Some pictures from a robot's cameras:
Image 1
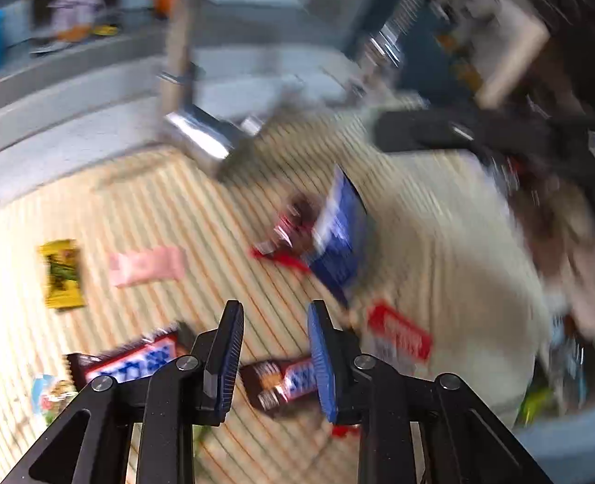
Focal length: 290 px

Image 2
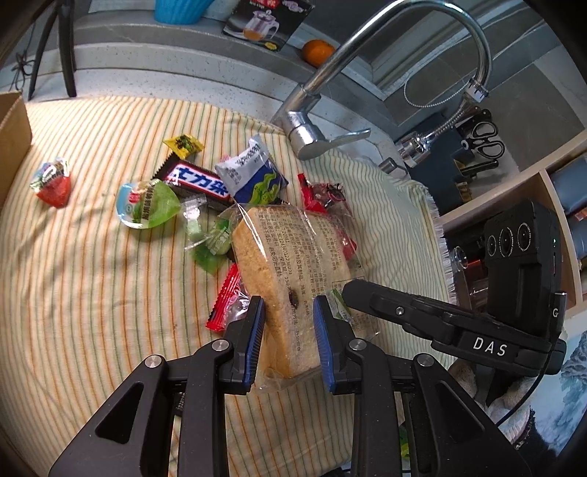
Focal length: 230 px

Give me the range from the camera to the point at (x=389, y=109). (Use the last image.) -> 50.3 cm
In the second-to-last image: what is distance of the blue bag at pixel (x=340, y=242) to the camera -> 18.7 cm
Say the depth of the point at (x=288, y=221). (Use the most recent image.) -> 14.8 cm
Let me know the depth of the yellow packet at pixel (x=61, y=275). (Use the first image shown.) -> 13.4 cm
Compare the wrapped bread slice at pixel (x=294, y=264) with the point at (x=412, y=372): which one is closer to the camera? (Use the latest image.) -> the point at (x=412, y=372)
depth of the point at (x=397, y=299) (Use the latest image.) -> 11.7 cm
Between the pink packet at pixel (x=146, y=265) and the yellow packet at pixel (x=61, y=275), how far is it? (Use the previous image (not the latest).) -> 6.1 cm
